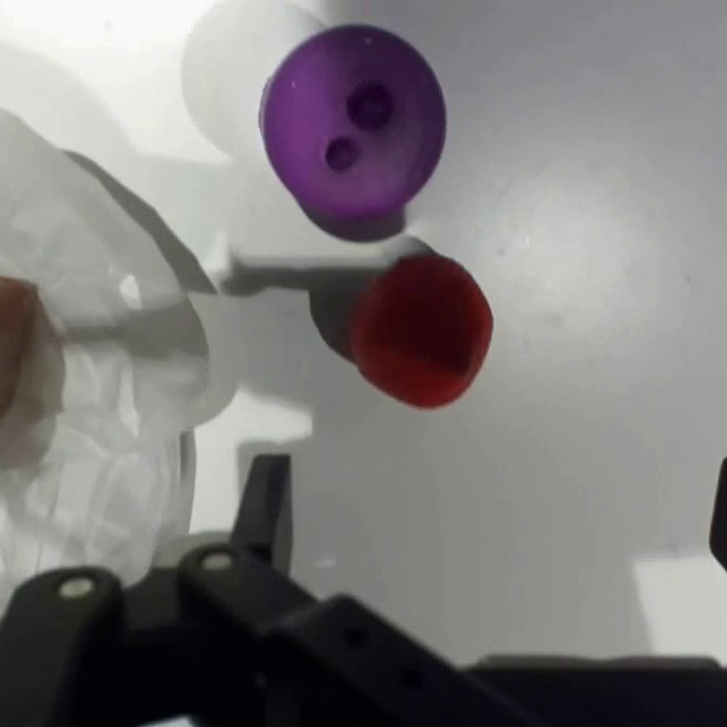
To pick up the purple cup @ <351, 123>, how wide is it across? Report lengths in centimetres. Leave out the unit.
4.4

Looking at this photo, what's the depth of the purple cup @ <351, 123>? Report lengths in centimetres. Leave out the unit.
18.8

